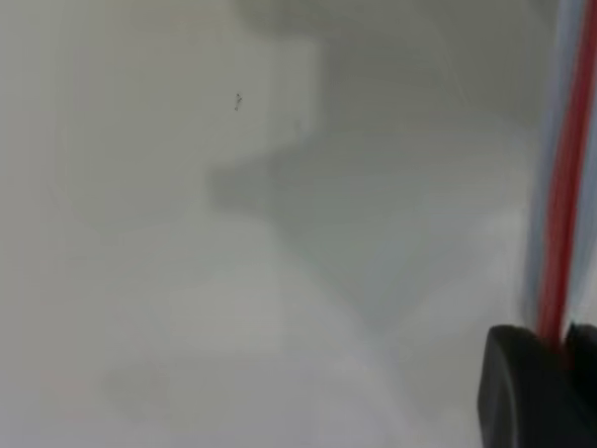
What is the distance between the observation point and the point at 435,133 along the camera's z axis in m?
0.285

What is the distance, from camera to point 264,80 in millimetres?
280

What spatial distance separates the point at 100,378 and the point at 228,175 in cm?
13.3

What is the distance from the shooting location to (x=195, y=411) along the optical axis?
336mm

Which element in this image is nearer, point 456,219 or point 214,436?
point 456,219

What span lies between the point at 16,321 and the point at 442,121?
0.772ft

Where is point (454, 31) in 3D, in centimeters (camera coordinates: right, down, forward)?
(6.8, -8.4, 27.1)

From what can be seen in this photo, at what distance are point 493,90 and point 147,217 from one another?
172 mm

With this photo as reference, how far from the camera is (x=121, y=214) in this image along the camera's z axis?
0.304 m

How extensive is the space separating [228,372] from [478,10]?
0.701 feet

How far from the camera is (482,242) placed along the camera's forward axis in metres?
0.300

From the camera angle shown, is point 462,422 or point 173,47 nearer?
point 173,47

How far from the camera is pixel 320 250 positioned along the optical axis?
1.000 feet

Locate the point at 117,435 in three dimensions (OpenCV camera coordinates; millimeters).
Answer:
(-99, 116, 343)

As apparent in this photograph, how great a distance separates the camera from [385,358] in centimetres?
32.1

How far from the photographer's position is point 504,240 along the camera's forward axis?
0.300 meters

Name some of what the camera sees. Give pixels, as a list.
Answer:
- red strip [568,184]
